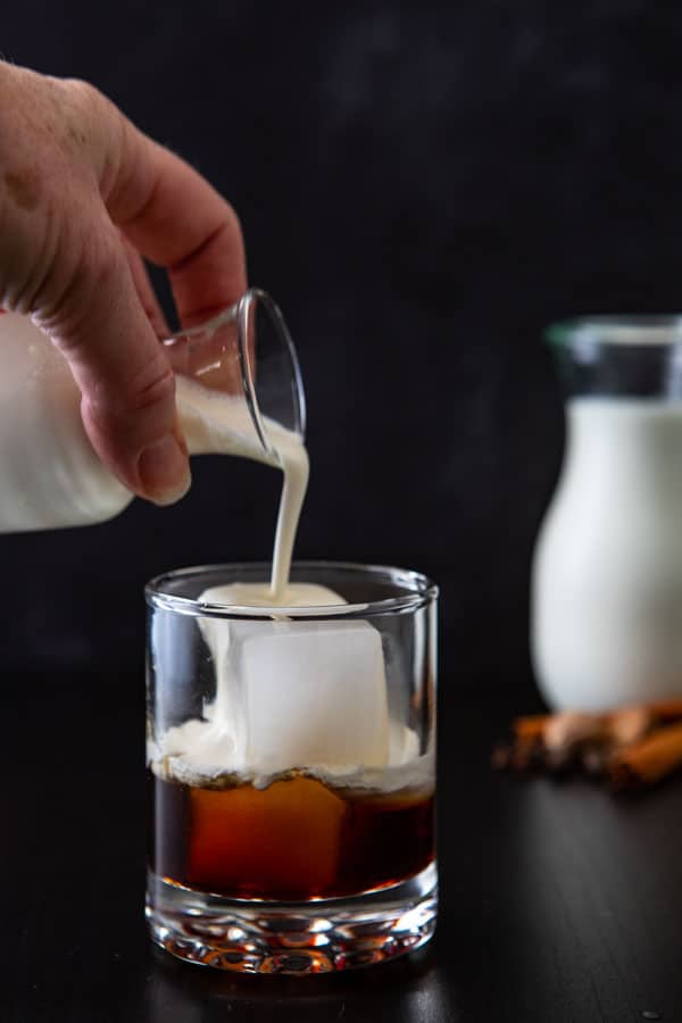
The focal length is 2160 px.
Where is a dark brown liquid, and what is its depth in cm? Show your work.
Location: (289, 839)
Endpoints: (152, 834), (432, 841)
Size in the image = √((432 − 152)² + (841 − 834)²) = 280 px
Actual size ≈ 7.8 cm
Depth = focal length × actual size / size in the image = 2160 × 7.8 / 280 = 60.2 cm
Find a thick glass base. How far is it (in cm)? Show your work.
Location: (292, 928)
Endpoints: (151, 930), (433, 923)
Size in the image = √((433 − 151)² + (930 − 923)²) = 282 px
Actual size ≈ 7.9 cm
Depth = focal length × actual size / size in the image = 2160 × 7.9 / 282 = 60.5 cm
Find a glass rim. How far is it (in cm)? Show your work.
Location: (299, 613)
Endpoints: (144, 595), (438, 592)
Size in the image = √((438 − 144)² + (595 − 592)²) = 294 px
Actual size ≈ 8.3 cm
Depth = focal length × actual size / size in the image = 2160 × 8.3 / 294 = 61.0 cm
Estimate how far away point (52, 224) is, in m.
0.567
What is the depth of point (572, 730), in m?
0.857
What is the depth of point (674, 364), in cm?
89.2
